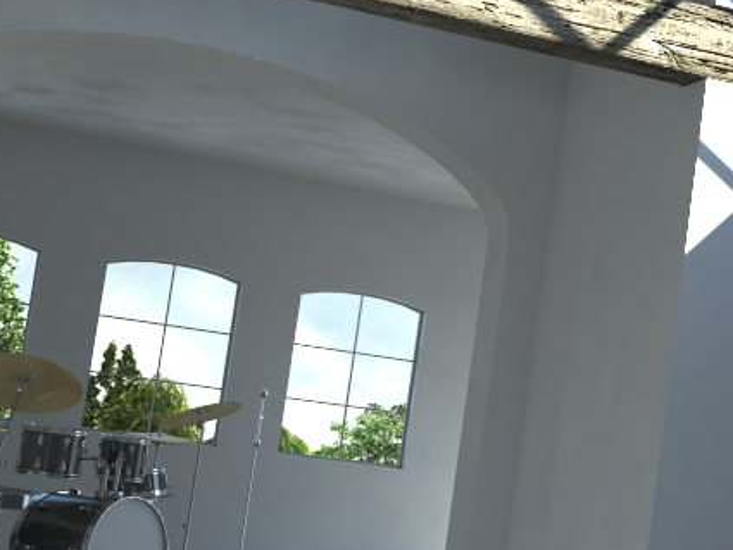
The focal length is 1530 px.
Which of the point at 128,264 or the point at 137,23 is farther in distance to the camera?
the point at 128,264

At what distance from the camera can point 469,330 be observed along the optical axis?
11.5 metres

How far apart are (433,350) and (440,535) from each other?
54.2 inches

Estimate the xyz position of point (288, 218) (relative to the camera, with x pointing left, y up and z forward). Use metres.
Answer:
(0.55, 0.41, 11.22)

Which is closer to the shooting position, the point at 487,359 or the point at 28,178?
the point at 487,359

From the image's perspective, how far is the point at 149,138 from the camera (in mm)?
10557

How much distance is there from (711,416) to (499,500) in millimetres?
1359

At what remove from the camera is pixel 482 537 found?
6.07 m

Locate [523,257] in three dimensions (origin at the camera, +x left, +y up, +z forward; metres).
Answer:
(-0.64, 0.07, 6.17)

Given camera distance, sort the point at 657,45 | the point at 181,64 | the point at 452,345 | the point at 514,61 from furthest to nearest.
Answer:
the point at 452,345
the point at 181,64
the point at 514,61
the point at 657,45

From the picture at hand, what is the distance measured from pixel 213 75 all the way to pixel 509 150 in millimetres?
2397

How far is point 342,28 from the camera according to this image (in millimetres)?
6021

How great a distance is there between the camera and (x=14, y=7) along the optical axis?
571 centimetres

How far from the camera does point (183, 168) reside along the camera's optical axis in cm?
1104

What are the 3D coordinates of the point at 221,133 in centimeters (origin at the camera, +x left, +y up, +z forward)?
(91, 90, 989)

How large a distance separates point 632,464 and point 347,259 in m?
6.35

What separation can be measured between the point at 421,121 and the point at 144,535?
142 inches

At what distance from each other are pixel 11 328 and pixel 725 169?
6849 millimetres

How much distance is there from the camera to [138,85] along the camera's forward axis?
8.68m

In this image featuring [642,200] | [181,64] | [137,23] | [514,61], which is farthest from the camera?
[181,64]

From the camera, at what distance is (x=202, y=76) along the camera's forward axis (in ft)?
26.8

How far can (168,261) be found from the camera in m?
11.0

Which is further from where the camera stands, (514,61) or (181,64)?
(181,64)
